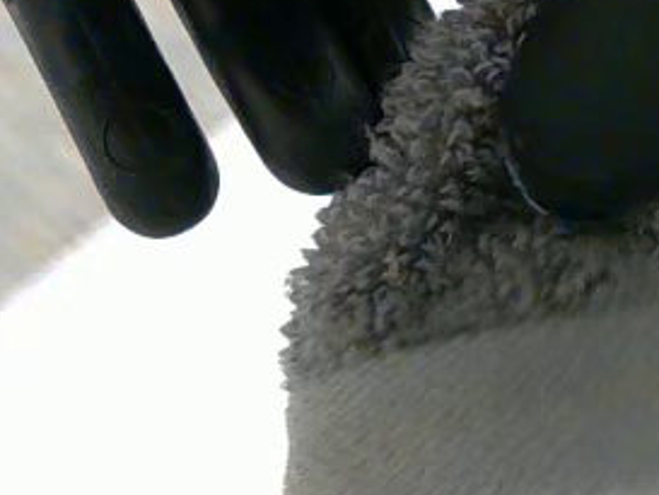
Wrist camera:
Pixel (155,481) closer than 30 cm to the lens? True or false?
false
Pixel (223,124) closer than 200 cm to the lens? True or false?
true
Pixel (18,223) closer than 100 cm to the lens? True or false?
true
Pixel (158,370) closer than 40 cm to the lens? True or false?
false
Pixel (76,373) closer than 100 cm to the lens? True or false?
true
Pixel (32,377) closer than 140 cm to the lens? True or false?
true
